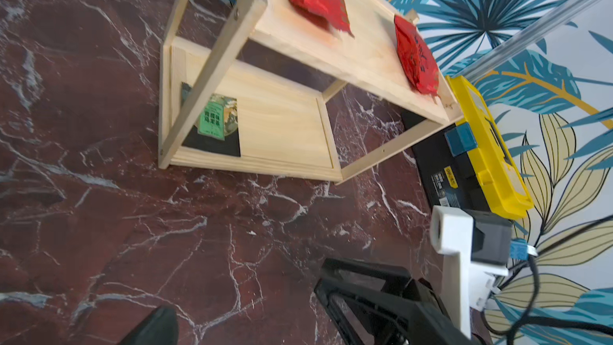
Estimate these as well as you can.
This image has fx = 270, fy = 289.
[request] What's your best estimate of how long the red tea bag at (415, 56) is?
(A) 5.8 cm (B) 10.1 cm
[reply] B
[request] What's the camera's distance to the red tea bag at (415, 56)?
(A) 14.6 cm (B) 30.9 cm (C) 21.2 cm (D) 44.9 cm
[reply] B
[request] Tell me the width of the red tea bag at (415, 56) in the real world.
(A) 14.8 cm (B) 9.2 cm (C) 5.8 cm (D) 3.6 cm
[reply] D
